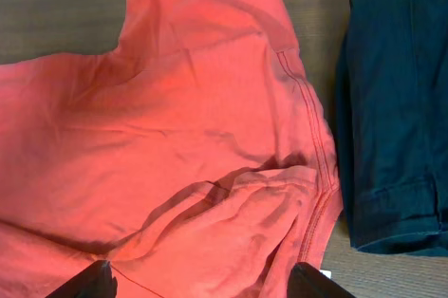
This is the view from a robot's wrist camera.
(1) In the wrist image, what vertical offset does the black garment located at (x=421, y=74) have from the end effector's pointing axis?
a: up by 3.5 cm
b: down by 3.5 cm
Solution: a
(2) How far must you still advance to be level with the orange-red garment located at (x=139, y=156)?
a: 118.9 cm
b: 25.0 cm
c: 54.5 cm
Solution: b
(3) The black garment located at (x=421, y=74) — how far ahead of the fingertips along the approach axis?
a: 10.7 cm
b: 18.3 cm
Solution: b
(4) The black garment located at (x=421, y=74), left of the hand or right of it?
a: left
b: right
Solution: b
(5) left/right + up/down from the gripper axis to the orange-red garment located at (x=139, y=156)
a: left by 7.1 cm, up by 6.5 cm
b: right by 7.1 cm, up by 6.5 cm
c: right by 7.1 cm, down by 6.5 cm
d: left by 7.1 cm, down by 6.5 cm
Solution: d
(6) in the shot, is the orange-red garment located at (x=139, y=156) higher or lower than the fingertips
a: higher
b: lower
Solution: a
